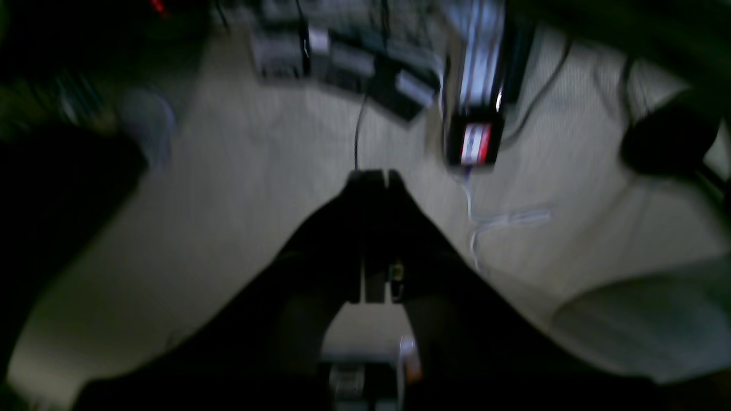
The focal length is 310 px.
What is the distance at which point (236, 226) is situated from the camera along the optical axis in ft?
1.267
